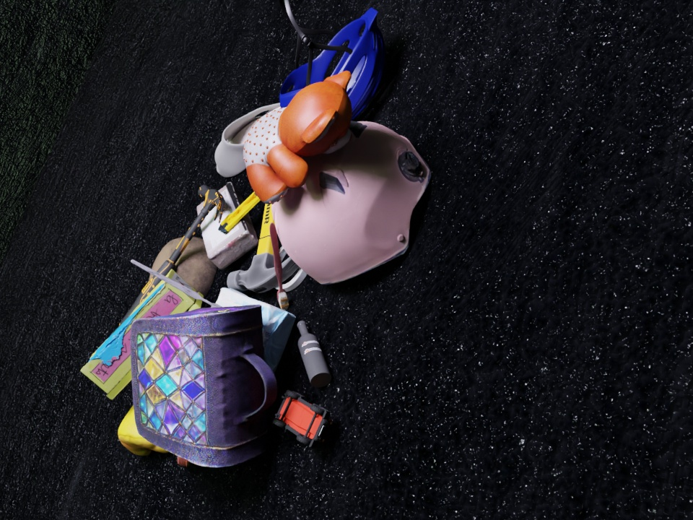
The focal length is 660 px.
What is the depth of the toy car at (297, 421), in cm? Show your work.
Opposite edges: (279, 406), (322, 431)
True size ~ 6.5 cm
Size in the image = sqrt((322 - 279)**2 + (431 - 406)**2) = 50 px
Depth = focal length * true size / size in the image = 660 * 6.5 / 50 = 85.8 cm
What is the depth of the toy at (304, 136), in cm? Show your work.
Opposite edges: (246, 174), (350, 101)
True size ~ 16.5 cm
Size in the image = sqrt((350 - 246)**2 + (174 - 101)**2) = 127 px
Depth = focal length * true size / size in the image = 660 * 16.5 / 127 = 85.7 cm
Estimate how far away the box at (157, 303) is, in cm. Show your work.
Opposite edges: (182, 290), (95, 384)
True size ~ 22.3 cm
Size in the image = sqrt((182 - 95)**2 + (384 - 290)**2) = 128 px
Depth = focal length * true size / size in the image = 660 * 22.3 / 128 = 115.0 cm
